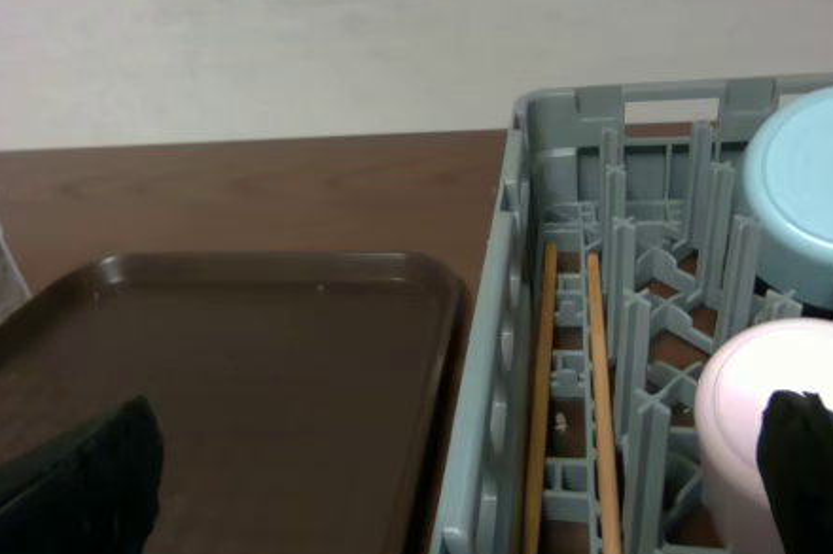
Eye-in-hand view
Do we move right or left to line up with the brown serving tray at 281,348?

left

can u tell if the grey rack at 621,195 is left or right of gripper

right

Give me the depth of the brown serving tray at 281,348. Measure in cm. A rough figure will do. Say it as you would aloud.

thirty-seven centimetres

